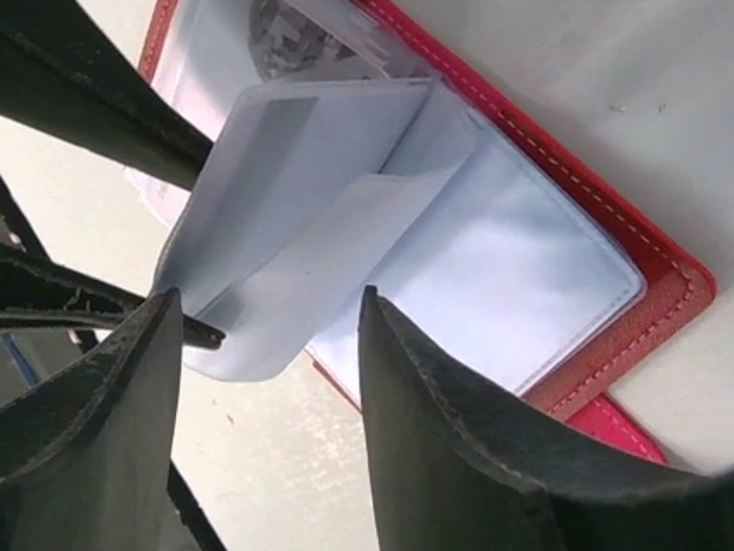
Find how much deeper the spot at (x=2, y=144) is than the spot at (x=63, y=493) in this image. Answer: 24.1cm
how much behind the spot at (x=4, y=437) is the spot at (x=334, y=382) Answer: 16.2cm
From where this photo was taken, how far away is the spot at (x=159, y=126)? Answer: 15.2cm
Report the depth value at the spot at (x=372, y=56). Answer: 17.7cm
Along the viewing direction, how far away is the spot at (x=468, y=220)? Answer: 18.7cm
